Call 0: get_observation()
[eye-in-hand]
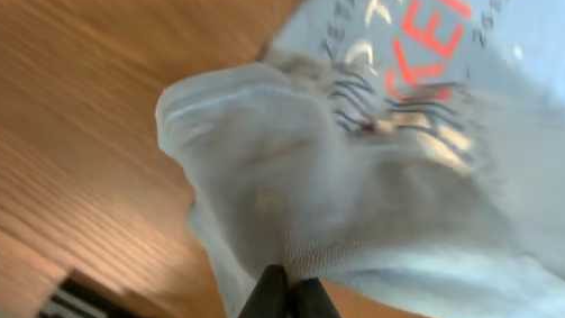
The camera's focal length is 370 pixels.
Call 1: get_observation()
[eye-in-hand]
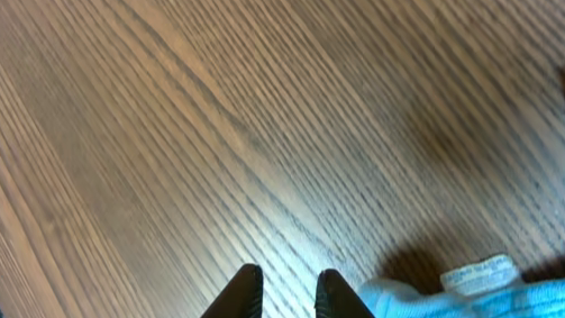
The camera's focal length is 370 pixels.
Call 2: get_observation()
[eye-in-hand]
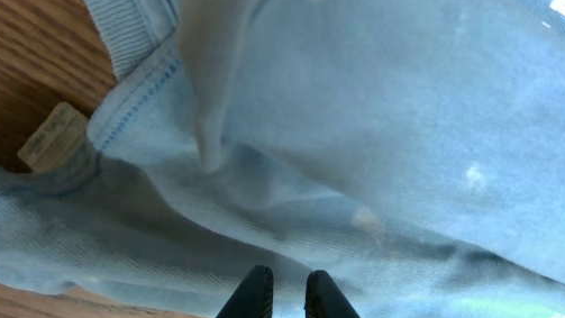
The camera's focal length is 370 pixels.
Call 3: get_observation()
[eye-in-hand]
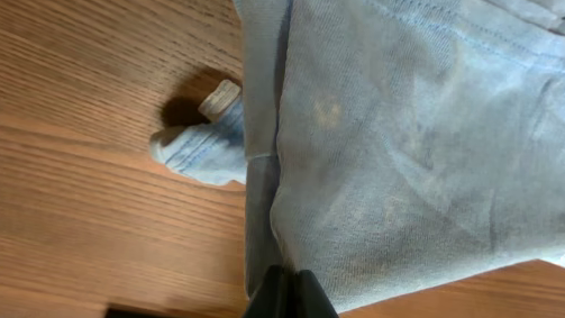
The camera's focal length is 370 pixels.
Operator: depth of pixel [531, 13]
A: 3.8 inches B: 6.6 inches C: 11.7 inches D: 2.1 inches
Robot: B
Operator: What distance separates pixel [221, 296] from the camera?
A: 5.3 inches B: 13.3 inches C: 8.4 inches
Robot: B
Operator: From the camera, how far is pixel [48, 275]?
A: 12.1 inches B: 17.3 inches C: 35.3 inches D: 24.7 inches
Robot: A
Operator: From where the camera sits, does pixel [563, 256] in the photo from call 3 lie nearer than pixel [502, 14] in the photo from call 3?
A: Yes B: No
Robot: B
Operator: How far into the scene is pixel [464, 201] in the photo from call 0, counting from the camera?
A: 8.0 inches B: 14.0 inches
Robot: B
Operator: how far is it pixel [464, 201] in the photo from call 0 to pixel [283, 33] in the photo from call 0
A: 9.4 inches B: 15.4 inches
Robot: A
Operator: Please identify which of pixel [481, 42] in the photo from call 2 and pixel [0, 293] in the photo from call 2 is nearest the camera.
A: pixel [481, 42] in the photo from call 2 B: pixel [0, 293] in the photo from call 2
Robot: A
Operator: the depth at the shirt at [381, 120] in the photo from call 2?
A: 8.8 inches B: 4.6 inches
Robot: B
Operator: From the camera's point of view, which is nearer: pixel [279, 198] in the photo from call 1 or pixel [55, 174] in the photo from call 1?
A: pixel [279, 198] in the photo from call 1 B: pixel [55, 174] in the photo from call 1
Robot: A
